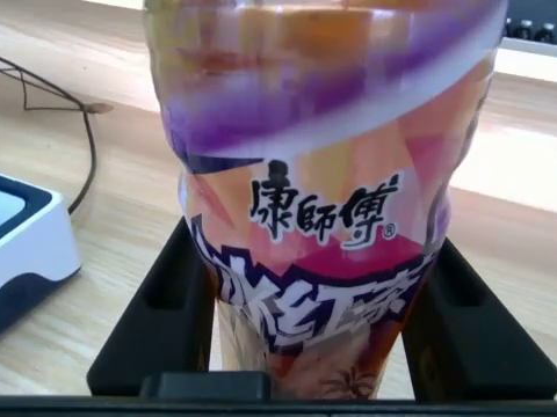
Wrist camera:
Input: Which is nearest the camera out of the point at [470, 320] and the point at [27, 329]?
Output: the point at [470, 320]
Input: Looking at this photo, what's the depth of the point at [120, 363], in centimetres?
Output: about 6.8 centimetres
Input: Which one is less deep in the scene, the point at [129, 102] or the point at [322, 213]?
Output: the point at [322, 213]
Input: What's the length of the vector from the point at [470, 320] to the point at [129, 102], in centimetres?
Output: about 60.0 centimetres
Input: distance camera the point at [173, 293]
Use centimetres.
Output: about 8.7 centimetres
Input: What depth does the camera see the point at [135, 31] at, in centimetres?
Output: about 52.3 centimetres
